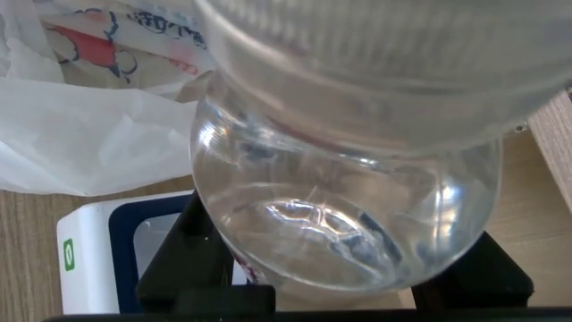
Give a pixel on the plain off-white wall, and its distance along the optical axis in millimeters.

not in frame

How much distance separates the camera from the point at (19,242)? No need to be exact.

180 mm

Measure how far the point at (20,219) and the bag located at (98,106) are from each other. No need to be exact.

98 mm

